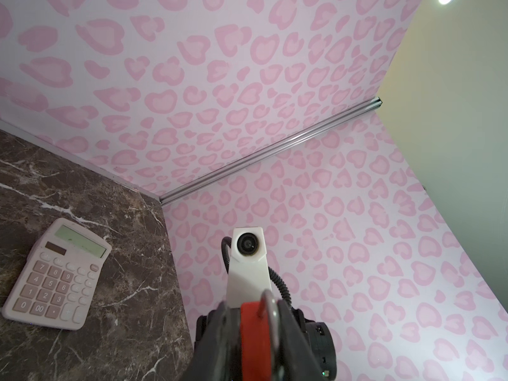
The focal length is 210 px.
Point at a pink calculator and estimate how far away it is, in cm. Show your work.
Position in the image: (52, 292)
Endpoints: (26, 263), (92, 296)
Span in pixels = √((92 − 26)² + (296 − 263)²) = 74 px
Real span ≈ 11.7 cm
Depth = focal length × real span ÷ span in pixels = 210 × 11.7 ÷ 74 = 33.2 cm
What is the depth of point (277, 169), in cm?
86.2
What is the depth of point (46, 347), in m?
0.316
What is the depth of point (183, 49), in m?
0.418
